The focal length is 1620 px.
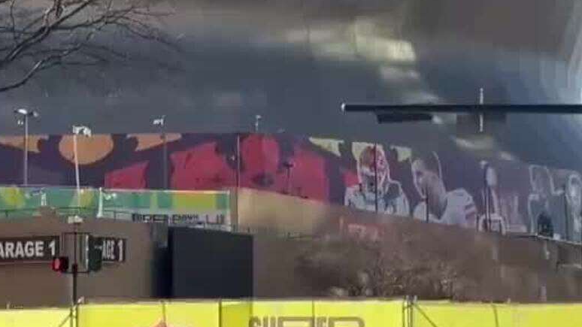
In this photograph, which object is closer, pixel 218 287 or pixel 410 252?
pixel 218 287

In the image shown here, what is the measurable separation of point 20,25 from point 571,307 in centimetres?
3005

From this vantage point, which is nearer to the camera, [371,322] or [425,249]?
[371,322]

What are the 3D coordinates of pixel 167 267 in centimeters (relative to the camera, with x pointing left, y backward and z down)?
(400, -5252, 335)

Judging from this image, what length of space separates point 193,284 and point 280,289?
8.79 metres

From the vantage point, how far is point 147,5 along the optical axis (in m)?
36.0

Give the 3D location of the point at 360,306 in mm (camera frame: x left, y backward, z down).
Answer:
(-1400, -32924, 2878)

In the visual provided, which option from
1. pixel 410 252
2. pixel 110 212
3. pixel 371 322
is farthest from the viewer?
pixel 410 252

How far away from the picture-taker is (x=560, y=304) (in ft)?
111

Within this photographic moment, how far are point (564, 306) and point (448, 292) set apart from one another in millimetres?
35631

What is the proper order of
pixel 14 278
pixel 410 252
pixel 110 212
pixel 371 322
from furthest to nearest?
1. pixel 410 252
2. pixel 110 212
3. pixel 14 278
4. pixel 371 322

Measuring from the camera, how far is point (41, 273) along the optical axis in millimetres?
48626

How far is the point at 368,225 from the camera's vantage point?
73736 mm

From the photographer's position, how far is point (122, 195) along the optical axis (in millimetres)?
67192

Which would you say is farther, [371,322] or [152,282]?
[152,282]

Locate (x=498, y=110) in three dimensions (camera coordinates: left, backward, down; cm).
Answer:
(-384, -3017, -99)

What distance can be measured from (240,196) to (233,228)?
3481 mm

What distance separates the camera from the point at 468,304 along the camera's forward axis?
3369 centimetres

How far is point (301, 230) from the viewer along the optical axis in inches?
2708

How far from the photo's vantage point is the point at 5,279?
4877 cm

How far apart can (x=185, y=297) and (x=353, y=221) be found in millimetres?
21414

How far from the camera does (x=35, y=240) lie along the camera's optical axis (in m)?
48.3

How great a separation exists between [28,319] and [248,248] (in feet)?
79.9
